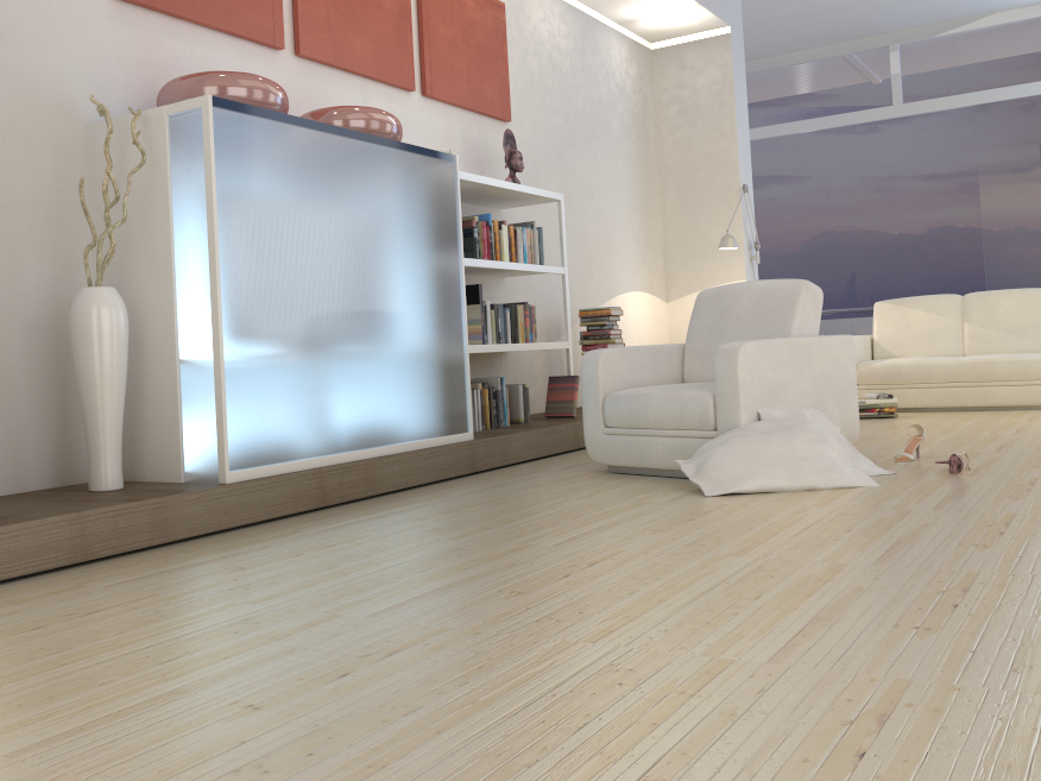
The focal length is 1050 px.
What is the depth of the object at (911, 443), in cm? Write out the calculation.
Edge pixels: (918, 423), (902, 462)
True size ≈ 18.9 cm
Apparent size = √((918 − 902)² + (462 − 423)²) = 42 px
Depth = focal length × true size / apparent size = 1050 × 18.9 / 42 = 472.5 cm
